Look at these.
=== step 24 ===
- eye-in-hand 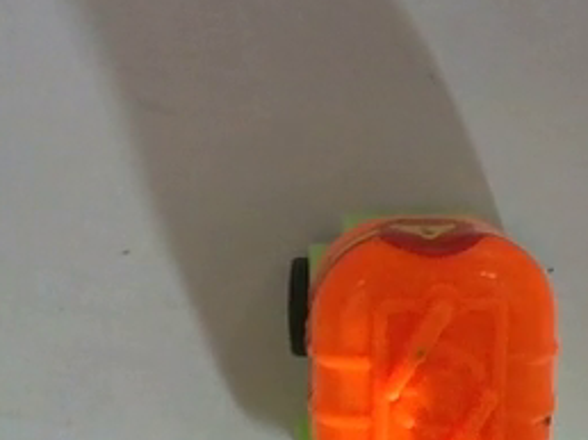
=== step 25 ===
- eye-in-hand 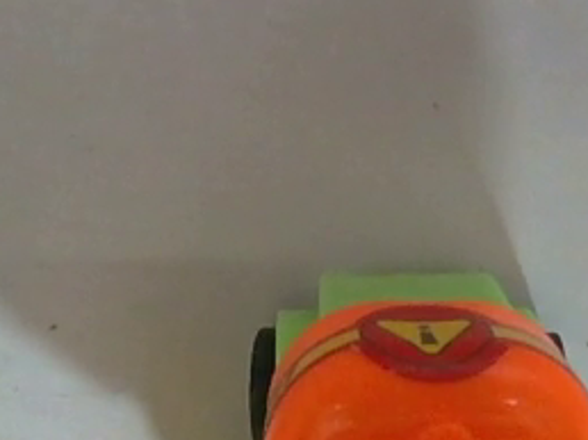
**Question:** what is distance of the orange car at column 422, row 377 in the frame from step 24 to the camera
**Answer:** Looks like 9 cm.

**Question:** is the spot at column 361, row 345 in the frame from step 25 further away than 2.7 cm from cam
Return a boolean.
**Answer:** true

